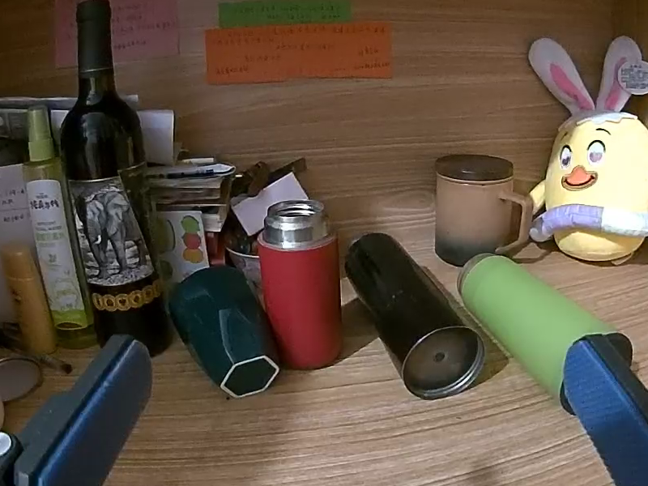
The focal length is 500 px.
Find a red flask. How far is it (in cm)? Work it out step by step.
Position in the image: (298, 242)
Edges: (262, 288), (339, 281)
Apparent size = √((339 - 262)² + (288 - 281)²) = 77 px
True size ≈ 5.8 cm
Distance from the camera = focal length · true size / apparent size = 500 · 5.8 / 77 = 37.7 cm
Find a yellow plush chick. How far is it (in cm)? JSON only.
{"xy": [594, 198], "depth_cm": 50.4}
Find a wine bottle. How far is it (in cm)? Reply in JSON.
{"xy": [104, 162], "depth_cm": 33.8}
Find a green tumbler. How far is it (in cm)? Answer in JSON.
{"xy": [522, 312], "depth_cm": 36.1}
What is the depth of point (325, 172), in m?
0.578
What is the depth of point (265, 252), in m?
0.358
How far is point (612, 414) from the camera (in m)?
0.083
